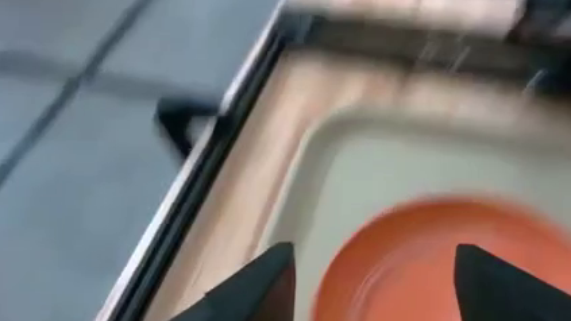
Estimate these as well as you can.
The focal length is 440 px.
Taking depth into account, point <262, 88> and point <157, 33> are 68.1 inches apart.
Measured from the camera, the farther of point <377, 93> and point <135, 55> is point <135, 55>.
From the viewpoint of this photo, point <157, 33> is 82.9 inches away.
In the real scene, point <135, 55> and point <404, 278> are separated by 75.5 inches, point to point.
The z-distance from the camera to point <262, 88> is 21.0 inches.
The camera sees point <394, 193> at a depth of 16.7 inches.
